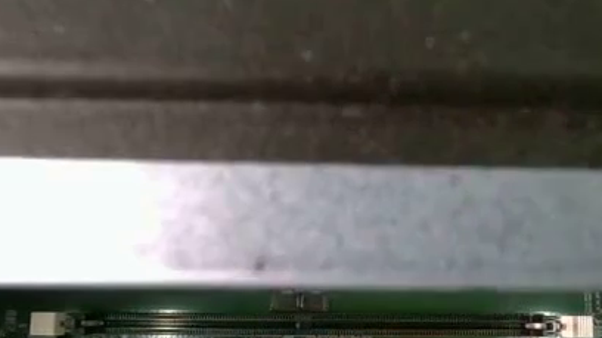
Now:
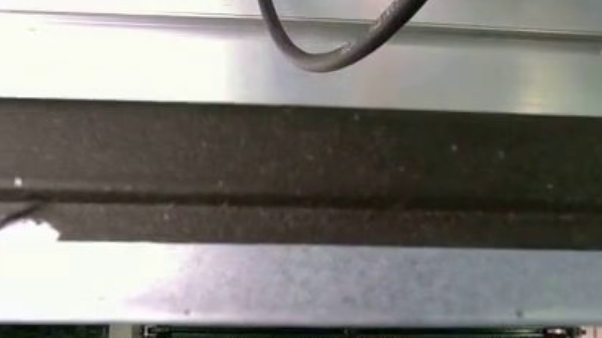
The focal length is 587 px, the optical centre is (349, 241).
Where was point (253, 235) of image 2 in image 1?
moved
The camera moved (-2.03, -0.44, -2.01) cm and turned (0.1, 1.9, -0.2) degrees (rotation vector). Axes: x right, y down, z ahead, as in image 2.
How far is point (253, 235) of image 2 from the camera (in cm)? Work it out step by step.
In image 1: it moved, so can't triangulate
Depth ~ 5.0 cm
